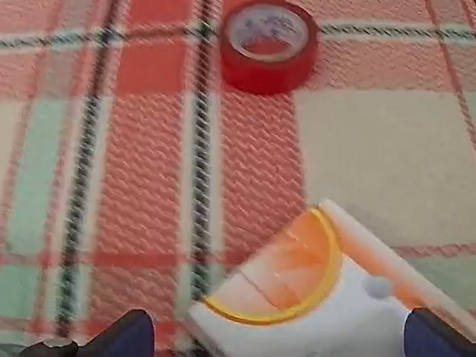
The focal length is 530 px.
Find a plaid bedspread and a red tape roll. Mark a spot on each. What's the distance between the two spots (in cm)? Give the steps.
Plaid bedspread: pixel (30, 155), depth ≈ 21.2 cm
Red tape roll: pixel (267, 40), depth ≈ 23.2 cm
Difference across the image ≈ 11.6 cm
Depth difference = 23.2 − 21.2 = 2.0 cm
Total distance = √(difference across the image² + depth difference²) = √(11.6² + 2.0²) = 11.8 cm
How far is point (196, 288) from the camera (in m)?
0.19
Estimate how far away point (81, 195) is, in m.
0.20
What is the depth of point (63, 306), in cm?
17.8
